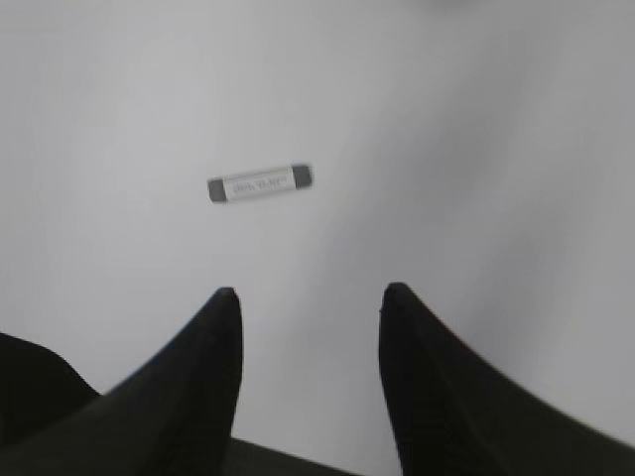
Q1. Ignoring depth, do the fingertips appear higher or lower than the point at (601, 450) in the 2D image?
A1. In the 2D image, the fingertips appear higher than the point at (601, 450).

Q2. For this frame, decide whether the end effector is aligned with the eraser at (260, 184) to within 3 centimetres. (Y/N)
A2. N

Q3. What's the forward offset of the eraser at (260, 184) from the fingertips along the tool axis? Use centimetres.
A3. Still 18.7 centimetres.

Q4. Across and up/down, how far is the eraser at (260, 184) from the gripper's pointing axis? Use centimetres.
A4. Move 3.1 centimetres to the left and 3.3 centimetres down.

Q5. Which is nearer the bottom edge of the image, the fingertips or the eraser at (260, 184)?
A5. The fingertips are closer to the bottom edge than the eraser at (260, 184).

